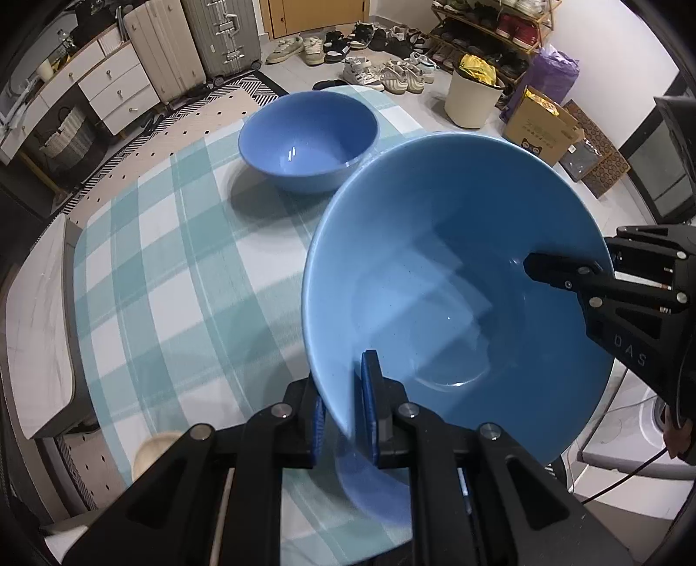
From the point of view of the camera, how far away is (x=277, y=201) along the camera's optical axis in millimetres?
341

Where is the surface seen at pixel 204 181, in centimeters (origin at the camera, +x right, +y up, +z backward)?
(-22.1, 16.9, -35.1)

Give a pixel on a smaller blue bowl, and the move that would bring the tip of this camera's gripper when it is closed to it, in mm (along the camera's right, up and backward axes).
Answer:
(308,135), offset (-55, 260, -212)

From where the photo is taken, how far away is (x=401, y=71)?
37.73 inches

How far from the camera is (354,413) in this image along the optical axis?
0.10 meters

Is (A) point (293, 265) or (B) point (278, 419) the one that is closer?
(B) point (278, 419)

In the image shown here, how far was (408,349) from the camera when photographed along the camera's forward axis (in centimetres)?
17.0

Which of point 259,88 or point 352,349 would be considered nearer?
point 352,349

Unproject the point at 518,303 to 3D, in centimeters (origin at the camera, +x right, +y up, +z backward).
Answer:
(12.8, -1.0, -16.9)

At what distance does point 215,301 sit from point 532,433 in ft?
1.11

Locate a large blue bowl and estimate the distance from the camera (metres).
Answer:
[457, 279], 0.178 metres

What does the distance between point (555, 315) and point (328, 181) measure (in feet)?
0.84

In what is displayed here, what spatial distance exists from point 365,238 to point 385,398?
0.271 feet

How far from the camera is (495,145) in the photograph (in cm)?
10.9

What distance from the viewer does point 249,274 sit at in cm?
31.0

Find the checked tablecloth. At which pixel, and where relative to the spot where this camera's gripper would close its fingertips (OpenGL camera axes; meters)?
(174, 261), offset (-0.237, 0.073, -0.182)

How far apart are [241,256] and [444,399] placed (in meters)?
0.28

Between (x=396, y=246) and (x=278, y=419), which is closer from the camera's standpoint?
(x=278, y=419)

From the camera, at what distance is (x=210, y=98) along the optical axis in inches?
41.85

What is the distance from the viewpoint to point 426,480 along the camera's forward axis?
0.164 feet
